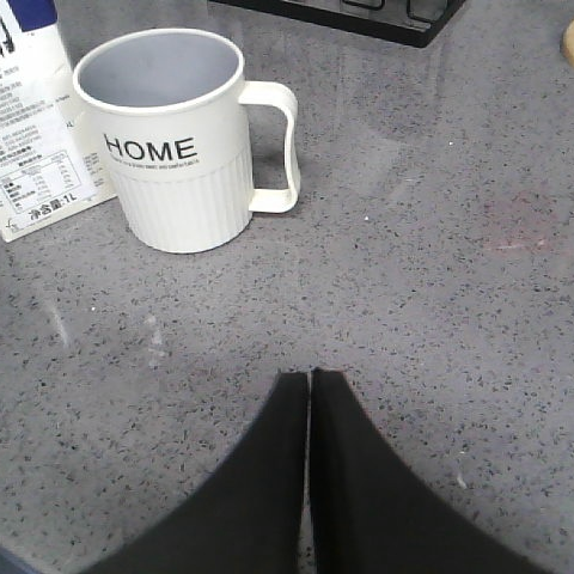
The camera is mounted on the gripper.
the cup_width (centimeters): 10.0
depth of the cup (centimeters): 34.4
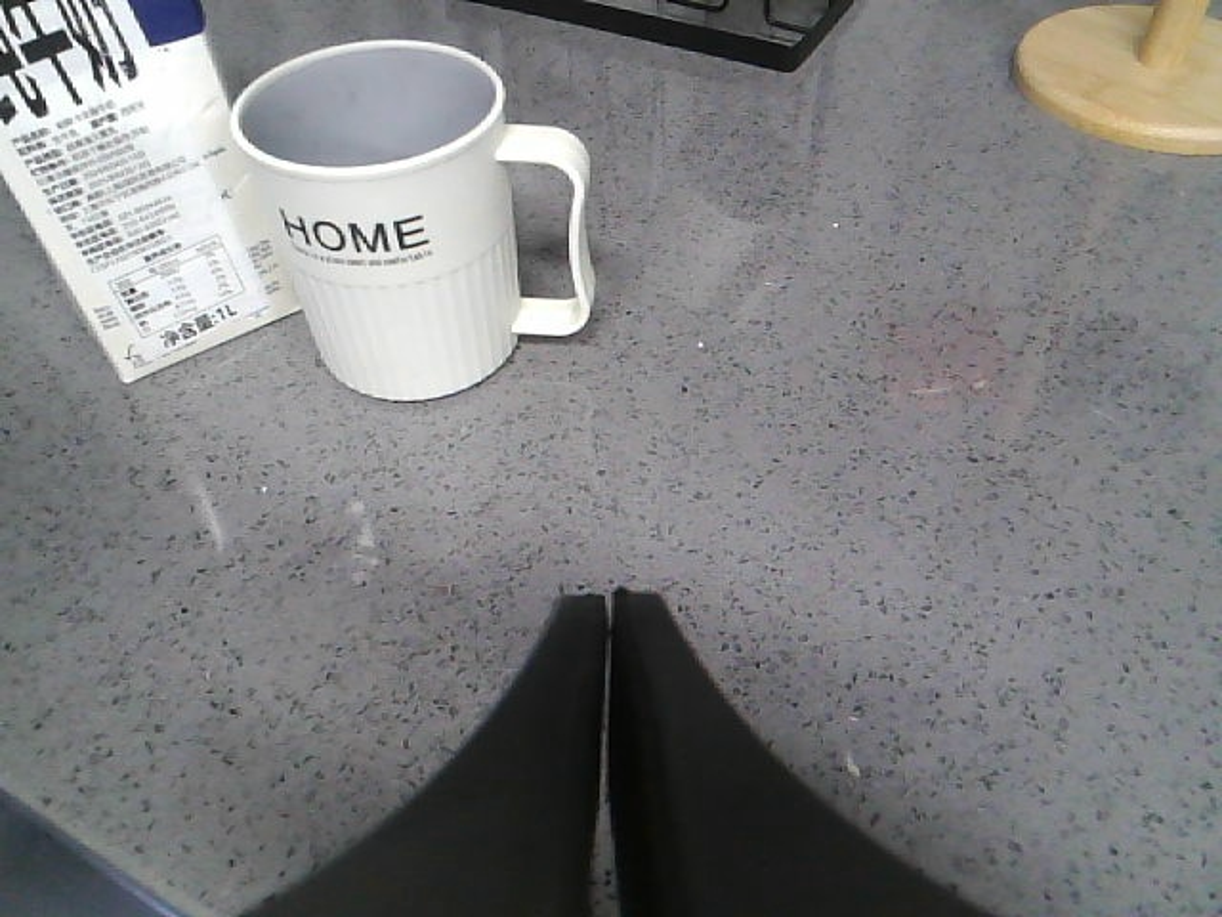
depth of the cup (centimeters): 34.3
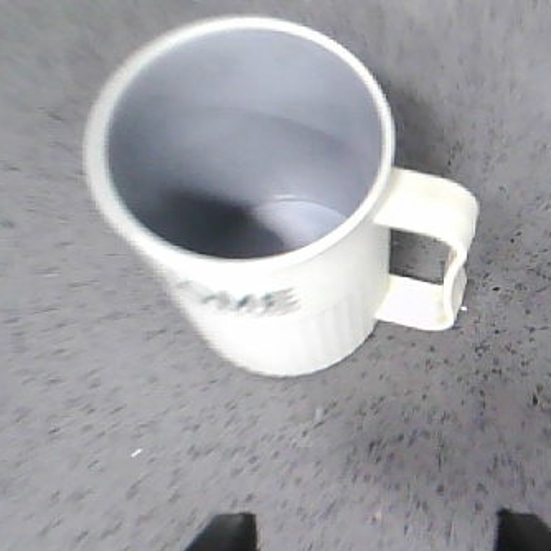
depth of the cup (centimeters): 29.0
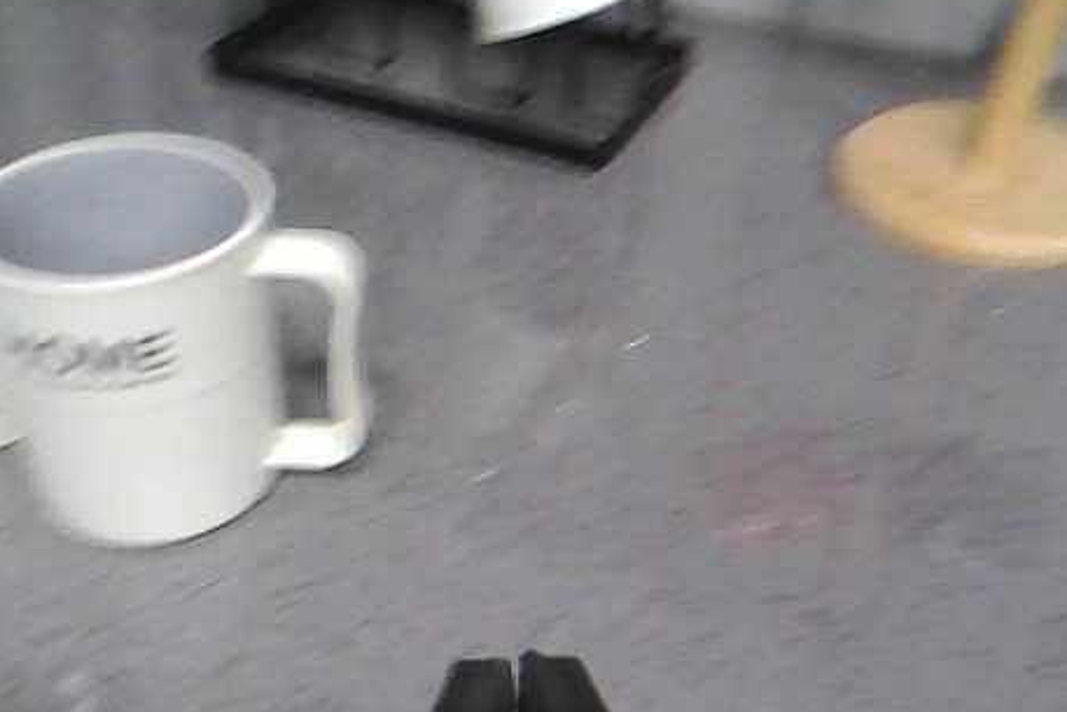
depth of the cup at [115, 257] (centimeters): 37.3
